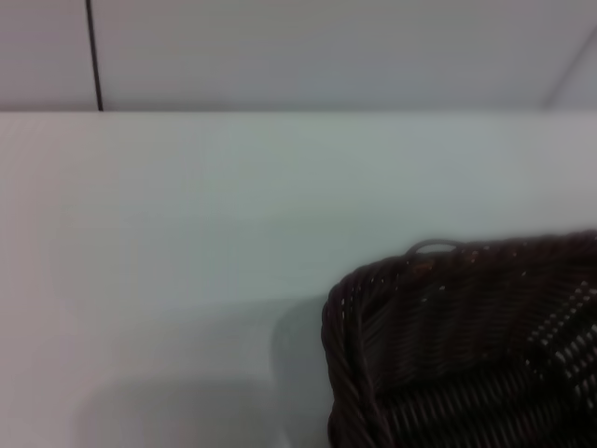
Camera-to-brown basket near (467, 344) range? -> 39.8 centimetres.
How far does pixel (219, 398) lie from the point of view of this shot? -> 38.0 centimetres.
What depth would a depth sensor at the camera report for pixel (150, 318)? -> 40.3 centimetres.
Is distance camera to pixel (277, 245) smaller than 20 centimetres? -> No.
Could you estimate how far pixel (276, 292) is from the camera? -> 43.3 centimetres.
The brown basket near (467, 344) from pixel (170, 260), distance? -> 22.4 centimetres.
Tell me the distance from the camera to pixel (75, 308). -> 39.8 centimetres.
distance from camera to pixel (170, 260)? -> 43.2 centimetres.
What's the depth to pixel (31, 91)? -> 48.8 centimetres.
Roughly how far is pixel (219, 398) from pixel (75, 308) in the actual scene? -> 11.9 centimetres.
